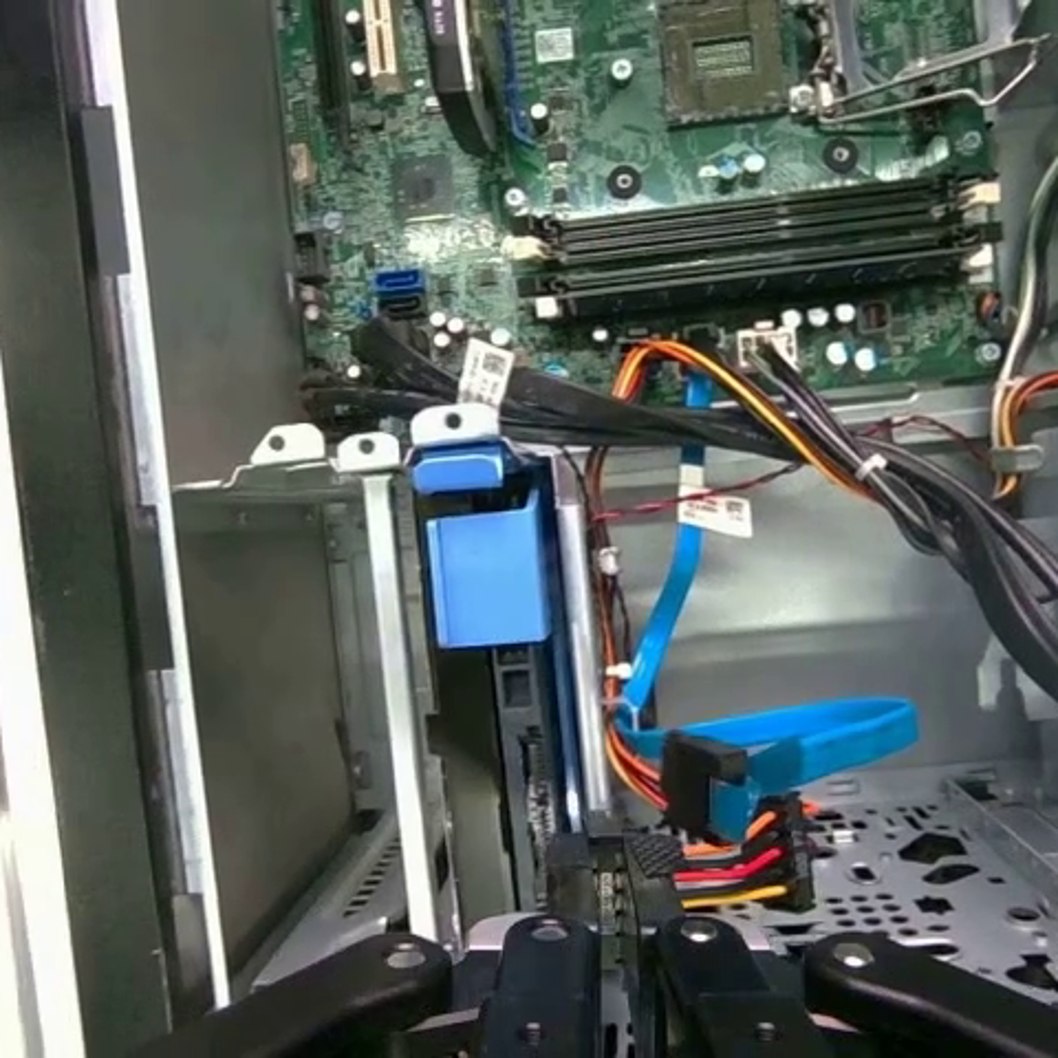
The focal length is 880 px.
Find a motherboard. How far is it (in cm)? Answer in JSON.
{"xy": [565, 181], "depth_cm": 30.9}
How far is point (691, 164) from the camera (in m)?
0.306
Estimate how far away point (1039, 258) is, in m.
0.296
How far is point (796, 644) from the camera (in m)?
0.326
